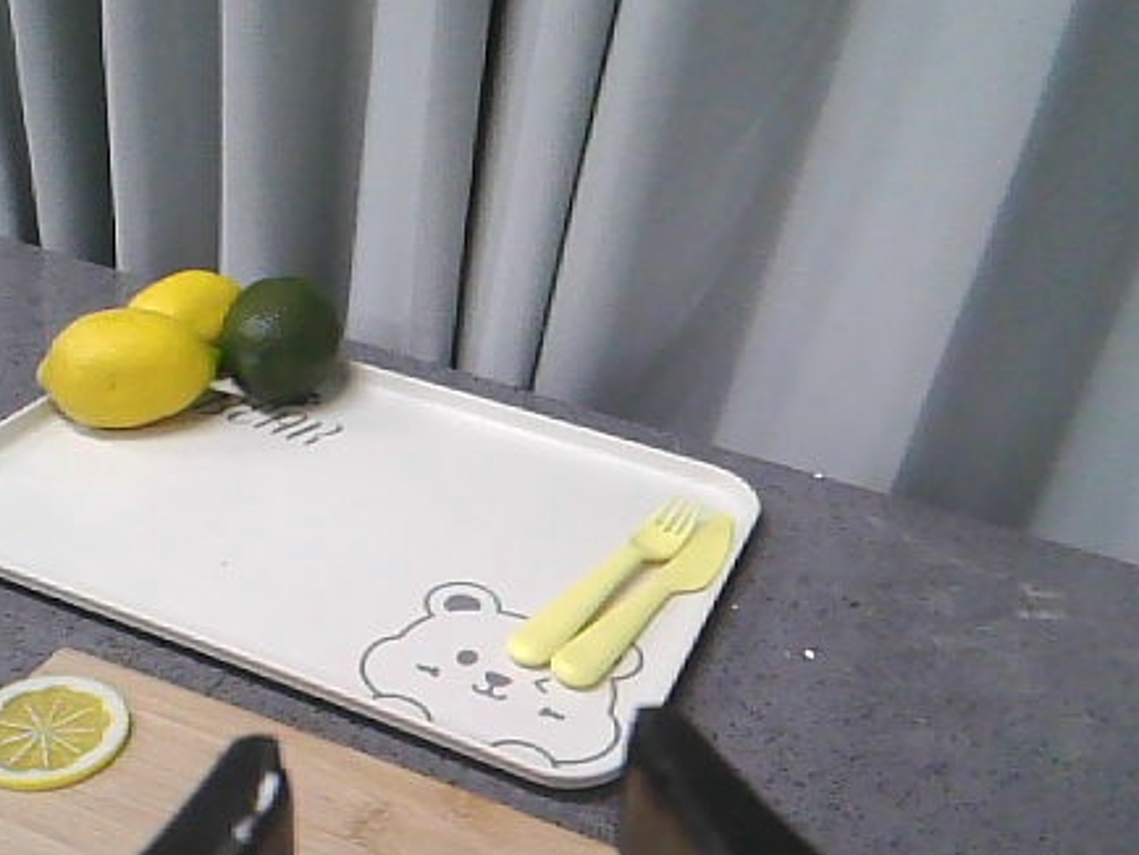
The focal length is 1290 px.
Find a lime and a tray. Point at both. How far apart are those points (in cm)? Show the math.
Lime: pixel (279, 339), depth ≈ 70.1 cm
Tray: pixel (355, 546), depth ≈ 62.3 cm
Offset across the image ≈ 11.7 cm
Depth offset = 70.1 - 62.3 = 7.8 cm
Straight-line distance = sqrt(offset across the image^2 + depth offset^2) = sqrt(11.7^2 + 7.8^2) = 14.1 cm
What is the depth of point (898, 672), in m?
0.583
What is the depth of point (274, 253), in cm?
84.0
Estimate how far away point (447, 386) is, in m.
0.782
